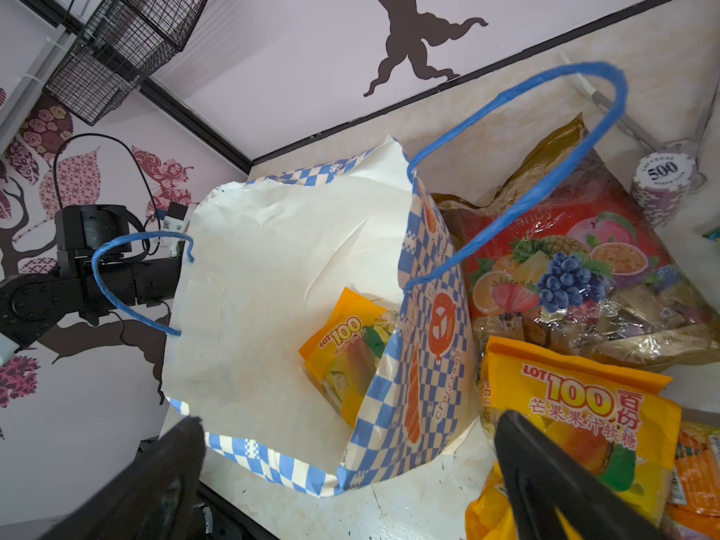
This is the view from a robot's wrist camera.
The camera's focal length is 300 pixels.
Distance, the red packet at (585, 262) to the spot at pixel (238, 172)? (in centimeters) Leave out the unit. 89.7
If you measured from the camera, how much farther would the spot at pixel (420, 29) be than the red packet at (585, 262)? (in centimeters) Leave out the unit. 22.3
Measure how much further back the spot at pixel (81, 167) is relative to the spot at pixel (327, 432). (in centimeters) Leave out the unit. 25.8
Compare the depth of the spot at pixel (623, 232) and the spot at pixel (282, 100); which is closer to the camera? spot at pixel (623, 232)
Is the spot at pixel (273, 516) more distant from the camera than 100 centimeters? no
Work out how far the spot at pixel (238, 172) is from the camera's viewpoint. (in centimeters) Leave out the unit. 91.1
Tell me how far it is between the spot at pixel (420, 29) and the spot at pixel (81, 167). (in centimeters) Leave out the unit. 72.7
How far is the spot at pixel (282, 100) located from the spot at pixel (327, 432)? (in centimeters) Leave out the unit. 66.7
